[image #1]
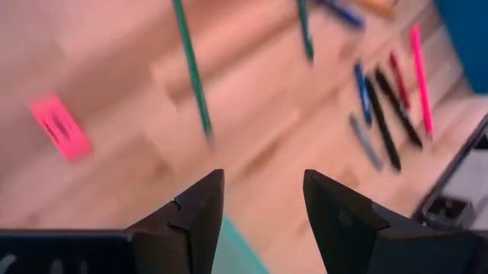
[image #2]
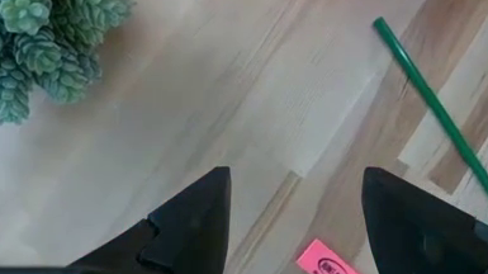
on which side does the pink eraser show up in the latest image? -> right
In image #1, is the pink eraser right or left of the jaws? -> left
